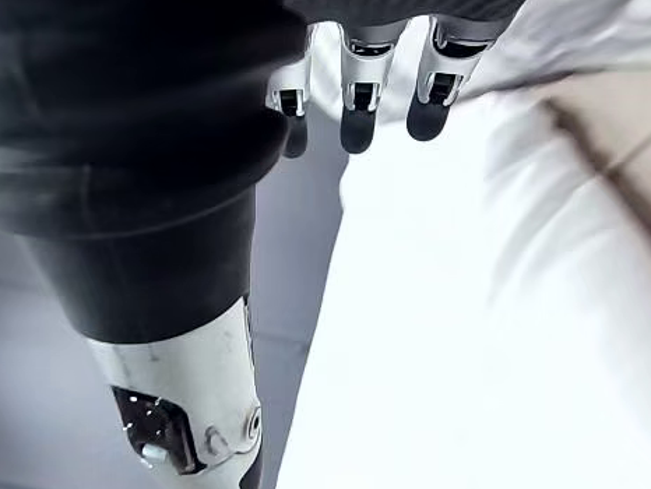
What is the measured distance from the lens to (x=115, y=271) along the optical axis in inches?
2.43

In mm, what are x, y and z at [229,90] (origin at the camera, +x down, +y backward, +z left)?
(-21, -55, 13)

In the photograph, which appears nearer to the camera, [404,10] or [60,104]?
[60,104]

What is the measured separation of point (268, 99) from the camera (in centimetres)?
15.6

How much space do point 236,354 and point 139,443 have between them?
0.091 feet

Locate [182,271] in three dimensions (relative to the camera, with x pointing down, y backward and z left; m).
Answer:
(0.004, -0.065, 0.023)

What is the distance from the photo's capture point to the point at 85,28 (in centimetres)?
4.3

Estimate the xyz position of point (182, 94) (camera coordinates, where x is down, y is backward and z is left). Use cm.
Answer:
(-1.9, -5.1, 1.8)

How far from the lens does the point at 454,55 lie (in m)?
0.14

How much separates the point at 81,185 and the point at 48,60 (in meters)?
0.01

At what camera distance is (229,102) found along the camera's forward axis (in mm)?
57

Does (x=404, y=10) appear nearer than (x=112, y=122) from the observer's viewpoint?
No

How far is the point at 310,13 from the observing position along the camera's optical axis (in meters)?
0.08

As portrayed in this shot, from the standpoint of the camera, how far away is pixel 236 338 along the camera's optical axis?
0.269 feet

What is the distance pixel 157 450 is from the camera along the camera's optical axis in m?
0.08

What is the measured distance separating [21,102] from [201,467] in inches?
3.06

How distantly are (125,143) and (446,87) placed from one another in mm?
136

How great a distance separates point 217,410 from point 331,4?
0.273 ft

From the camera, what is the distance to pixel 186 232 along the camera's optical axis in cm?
6.3

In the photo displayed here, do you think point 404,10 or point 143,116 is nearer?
point 143,116
